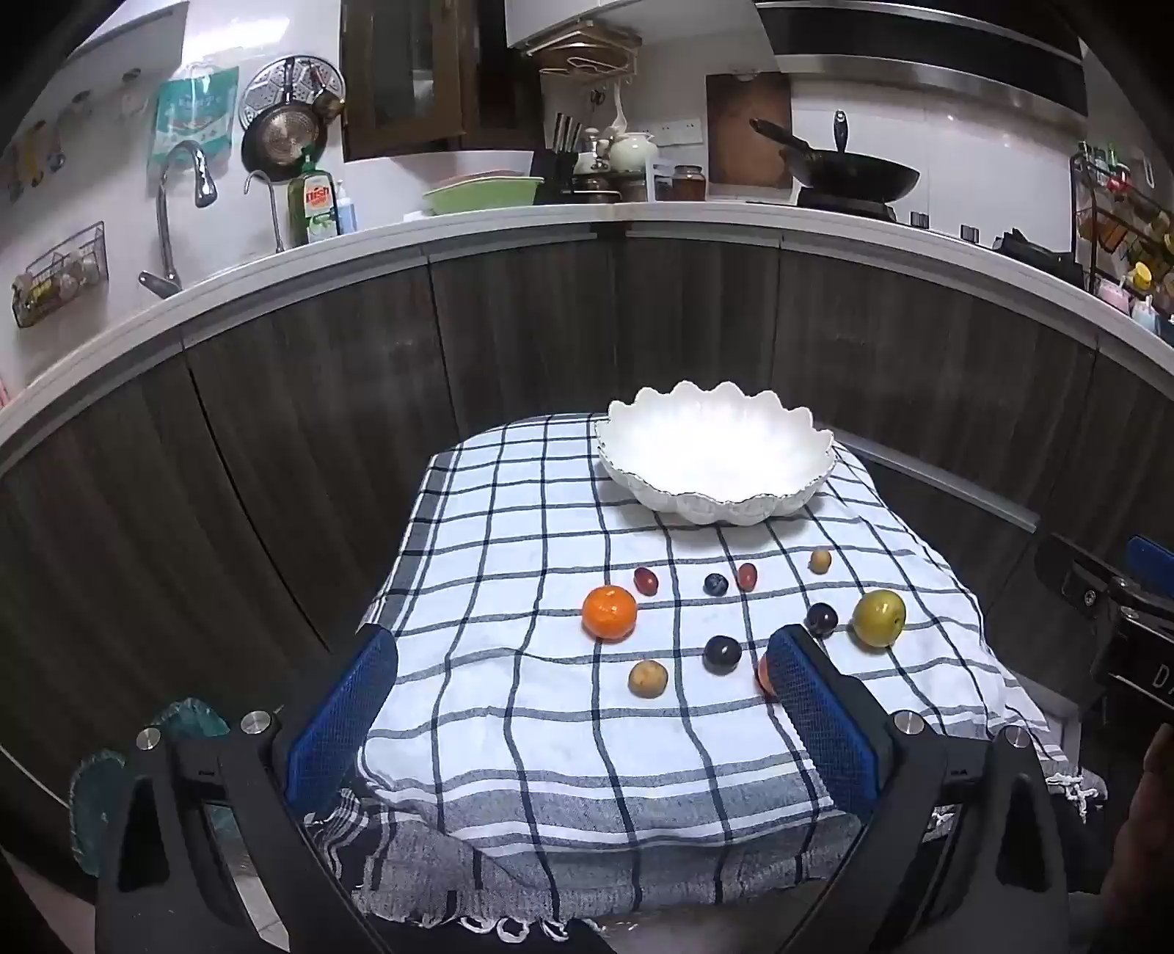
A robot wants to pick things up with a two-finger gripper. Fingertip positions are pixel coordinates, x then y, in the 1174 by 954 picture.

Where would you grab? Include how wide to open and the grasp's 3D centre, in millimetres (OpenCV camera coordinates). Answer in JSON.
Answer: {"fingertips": [[570, 621], [648, 620]], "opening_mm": 63, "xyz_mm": [23, 99, 355]}

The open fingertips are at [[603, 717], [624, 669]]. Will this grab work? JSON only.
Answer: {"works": false, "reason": "slips"}

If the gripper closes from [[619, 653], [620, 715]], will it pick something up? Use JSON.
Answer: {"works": false, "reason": "slips"}

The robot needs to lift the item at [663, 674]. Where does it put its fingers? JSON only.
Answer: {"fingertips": [[638, 719], [654, 649]]}

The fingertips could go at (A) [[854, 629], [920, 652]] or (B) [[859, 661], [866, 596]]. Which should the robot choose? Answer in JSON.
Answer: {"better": "B", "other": "slips"}

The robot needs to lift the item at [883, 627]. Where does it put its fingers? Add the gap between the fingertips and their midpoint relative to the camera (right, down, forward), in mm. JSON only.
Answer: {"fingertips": [[840, 616], [907, 639]], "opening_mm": 66, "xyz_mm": [245, 108, 308]}

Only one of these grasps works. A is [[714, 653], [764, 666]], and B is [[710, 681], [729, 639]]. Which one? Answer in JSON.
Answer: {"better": "B", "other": "finger_hits_object"}

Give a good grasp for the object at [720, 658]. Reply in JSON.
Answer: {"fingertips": [[697, 647], [739, 676]]}

